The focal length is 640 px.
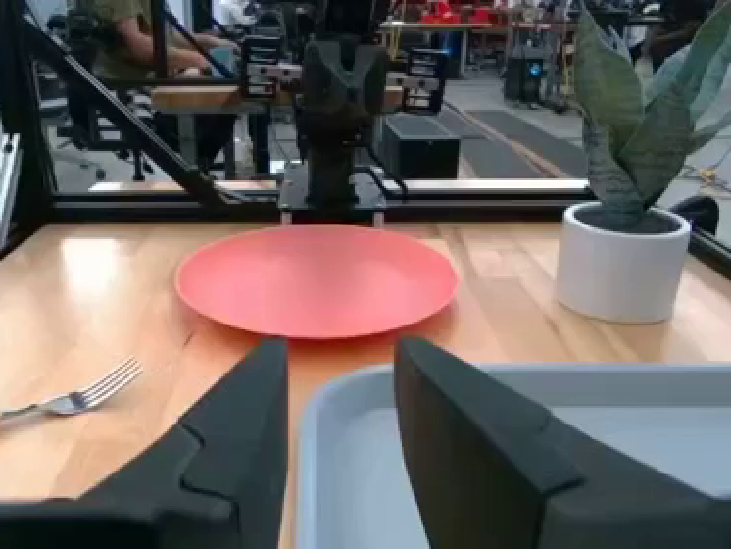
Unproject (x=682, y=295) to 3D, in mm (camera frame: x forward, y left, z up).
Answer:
(592, -281, -18)

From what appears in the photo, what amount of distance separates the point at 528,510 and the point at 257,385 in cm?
3.6

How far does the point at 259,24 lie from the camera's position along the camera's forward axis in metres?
0.550

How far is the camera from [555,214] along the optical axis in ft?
2.578

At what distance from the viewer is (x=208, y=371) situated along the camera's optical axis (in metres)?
0.425

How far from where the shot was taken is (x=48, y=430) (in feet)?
1.156

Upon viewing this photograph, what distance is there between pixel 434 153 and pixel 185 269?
90.80 inches

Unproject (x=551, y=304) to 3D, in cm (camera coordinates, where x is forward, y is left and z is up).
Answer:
(56.3, -15.8, -2.6)

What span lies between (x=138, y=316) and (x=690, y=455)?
0.403m

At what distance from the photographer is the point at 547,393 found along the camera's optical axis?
0.418 metres

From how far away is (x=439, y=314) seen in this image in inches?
21.02

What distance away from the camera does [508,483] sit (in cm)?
6.8

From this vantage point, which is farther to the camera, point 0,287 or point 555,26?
point 555,26

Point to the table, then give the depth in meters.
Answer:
[194,377], 0.417 meters

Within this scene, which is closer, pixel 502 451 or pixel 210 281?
pixel 502 451

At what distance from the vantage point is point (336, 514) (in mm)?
308

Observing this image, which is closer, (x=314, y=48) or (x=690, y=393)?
(x=690, y=393)
